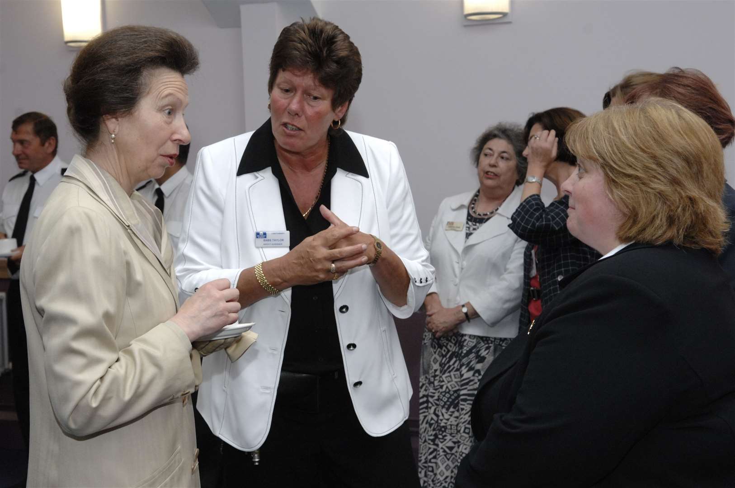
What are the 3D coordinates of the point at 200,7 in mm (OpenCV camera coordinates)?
(-1314, -1853, 5074)

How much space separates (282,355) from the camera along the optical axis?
1.76 meters

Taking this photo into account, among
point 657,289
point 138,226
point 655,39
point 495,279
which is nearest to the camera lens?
point 657,289

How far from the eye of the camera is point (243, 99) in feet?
16.7

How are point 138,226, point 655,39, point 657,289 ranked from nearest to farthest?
1. point 657,289
2. point 138,226
3. point 655,39

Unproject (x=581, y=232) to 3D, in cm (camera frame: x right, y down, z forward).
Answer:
(45, -2, 135)

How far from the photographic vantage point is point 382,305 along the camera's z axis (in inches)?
74.4

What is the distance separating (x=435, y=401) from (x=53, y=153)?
2.89m

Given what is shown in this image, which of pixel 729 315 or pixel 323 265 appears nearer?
pixel 729 315

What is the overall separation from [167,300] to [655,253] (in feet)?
3.19

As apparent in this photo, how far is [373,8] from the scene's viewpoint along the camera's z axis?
4770mm

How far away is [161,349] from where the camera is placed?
1237 millimetres

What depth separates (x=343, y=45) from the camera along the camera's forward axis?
182cm

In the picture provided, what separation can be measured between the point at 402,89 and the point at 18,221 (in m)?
2.73

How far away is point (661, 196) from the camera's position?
1195 mm

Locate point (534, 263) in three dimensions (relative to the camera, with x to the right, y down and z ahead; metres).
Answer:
(0.74, 0.09, 2.86)

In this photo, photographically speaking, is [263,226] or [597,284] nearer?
[597,284]

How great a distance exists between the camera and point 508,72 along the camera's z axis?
15.3 ft

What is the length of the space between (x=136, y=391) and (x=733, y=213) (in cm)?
136

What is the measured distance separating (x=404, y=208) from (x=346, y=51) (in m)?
0.49

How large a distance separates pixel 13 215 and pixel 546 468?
409 centimetres

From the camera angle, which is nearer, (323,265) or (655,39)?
(323,265)

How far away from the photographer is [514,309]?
9.95ft
